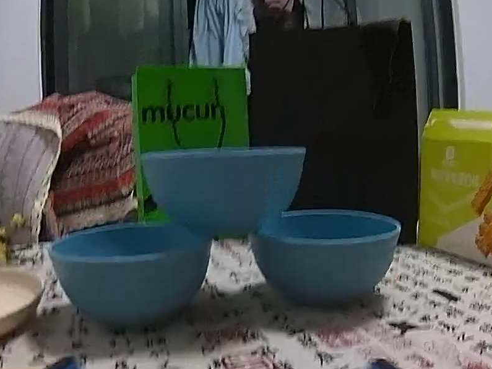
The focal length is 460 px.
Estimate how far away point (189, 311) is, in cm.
43.8
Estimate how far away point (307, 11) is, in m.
2.886
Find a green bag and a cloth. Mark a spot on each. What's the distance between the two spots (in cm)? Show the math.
Green bag: pixel (181, 108), depth ≈ 67.2 cm
Cloth: pixel (222, 15), depth ≈ 262.3 cm
Offset across the image ≈ 127.8 cm
Depth offset = 262.3 - 67.2 = 195.1 cm
Distance = √(offset across the image² + depth offset²) = √(127.8² + 195.1²) = 233.2 cm
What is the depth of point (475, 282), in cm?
47.5
